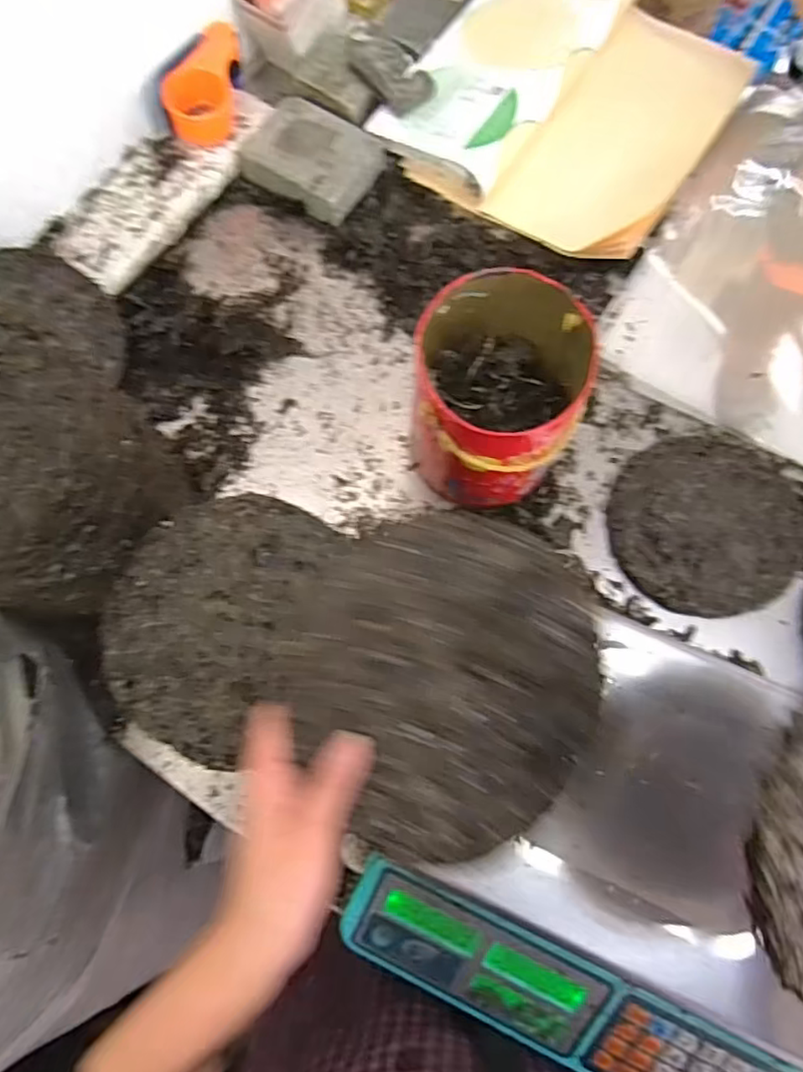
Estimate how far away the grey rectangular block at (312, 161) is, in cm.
79.7
